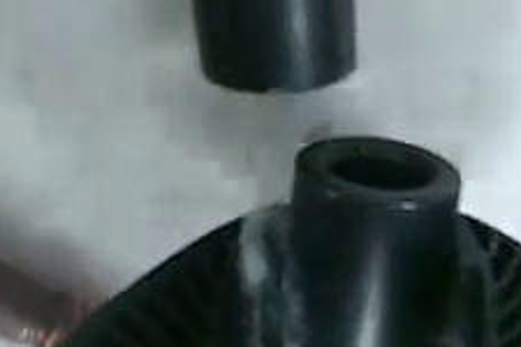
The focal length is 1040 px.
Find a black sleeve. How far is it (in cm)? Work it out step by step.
Location: (367, 331)
Endpoints: (265, 310), (455, 314)
Size in the image = √((455 - 265)² + (314 - 310)²) = 190 px
Real size ≈ 2.2 cm
Depth = focal length × real size / size in the image = 1040 × 2.2 / 190 = 12.0 cm
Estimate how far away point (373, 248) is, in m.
0.111
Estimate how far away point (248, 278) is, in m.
0.118
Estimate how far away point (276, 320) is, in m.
0.119
